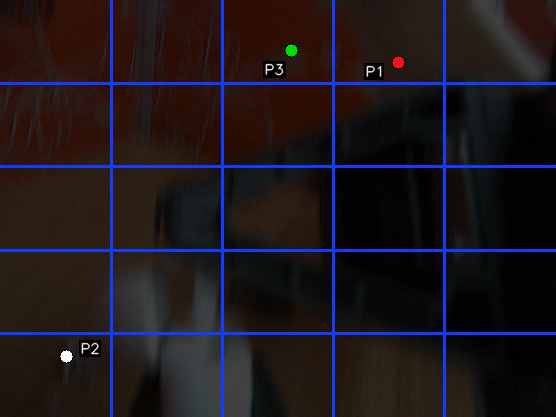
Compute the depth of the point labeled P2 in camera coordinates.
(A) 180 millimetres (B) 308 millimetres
B
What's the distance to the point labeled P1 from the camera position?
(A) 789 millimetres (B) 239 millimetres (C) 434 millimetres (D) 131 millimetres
D
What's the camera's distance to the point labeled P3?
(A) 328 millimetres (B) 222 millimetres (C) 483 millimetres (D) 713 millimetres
D
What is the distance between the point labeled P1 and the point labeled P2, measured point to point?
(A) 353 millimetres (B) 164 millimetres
A
